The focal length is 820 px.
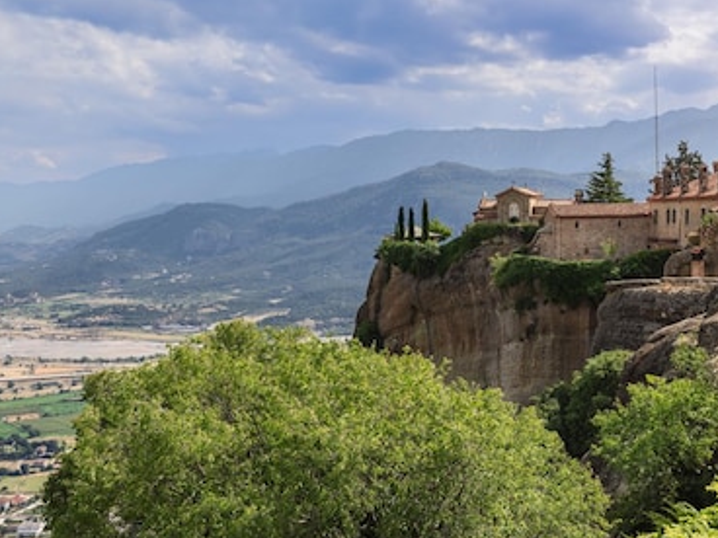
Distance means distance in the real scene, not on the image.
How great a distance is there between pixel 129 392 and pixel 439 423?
12823 mm

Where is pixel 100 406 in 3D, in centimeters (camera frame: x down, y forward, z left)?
(494, 3098, 928)

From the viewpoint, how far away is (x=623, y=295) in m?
47.6

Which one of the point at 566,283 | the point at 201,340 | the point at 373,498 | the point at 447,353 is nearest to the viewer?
the point at 373,498

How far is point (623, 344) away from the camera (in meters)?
46.6

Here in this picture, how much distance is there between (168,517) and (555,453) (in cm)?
1100

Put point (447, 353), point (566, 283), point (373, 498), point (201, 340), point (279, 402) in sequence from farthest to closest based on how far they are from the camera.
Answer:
1. point (447, 353)
2. point (566, 283)
3. point (201, 340)
4. point (279, 402)
5. point (373, 498)

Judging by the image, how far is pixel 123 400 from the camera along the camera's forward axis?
28667mm

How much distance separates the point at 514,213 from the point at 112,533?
169ft

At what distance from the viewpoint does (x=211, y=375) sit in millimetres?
26505

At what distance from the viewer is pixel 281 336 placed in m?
31.8

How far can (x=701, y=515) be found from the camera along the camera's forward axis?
16479 mm

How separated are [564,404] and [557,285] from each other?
11.5 m

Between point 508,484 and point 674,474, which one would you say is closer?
point 508,484

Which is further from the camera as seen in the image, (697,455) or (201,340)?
(201,340)

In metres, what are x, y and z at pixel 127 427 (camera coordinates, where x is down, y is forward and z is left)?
(4.77, 25.80, 6.91)

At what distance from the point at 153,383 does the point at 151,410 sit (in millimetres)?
5334

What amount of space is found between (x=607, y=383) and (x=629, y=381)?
20.8ft

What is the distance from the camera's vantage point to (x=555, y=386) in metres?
50.1

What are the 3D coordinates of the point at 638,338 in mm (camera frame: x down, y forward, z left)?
(3997, 45709, -16027)

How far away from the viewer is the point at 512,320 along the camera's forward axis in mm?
59062

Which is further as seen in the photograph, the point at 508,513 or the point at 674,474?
the point at 674,474

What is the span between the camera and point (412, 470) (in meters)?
19.7
